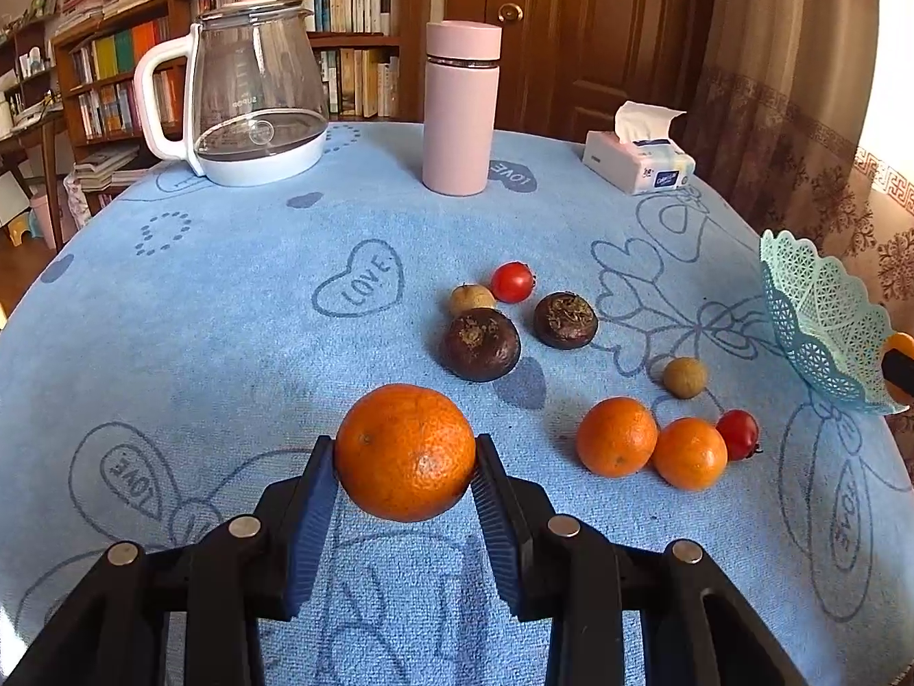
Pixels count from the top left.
For someone facing the lens head-on, which arm, right or left, could reach the tan fruit at (683, 376) without crossing their body? Left.
Starting at the middle of the photo, does the path to the tan fruit at (683, 376) head towards or away from the left border? Away from.
Shifting the cherry tomato at (737, 425) which way, left or right in the camera view, would widen the horizontal gap between it and the orange at (406, 447)? Right.
If you traced a finger across the picture starting from its right side, would it hit the cherry tomato at (737, 425) after the orange at (406, 447)? No.
